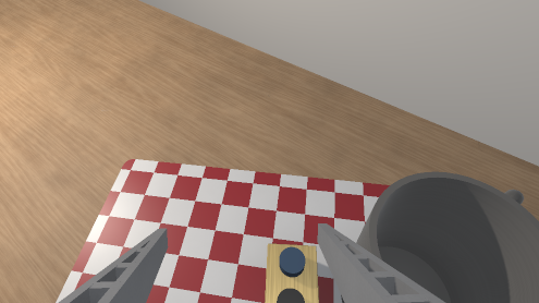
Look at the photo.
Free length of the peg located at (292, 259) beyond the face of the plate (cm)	1.1
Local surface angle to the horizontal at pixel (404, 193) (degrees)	89
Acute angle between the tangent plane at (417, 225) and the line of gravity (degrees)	1
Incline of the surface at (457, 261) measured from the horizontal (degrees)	89
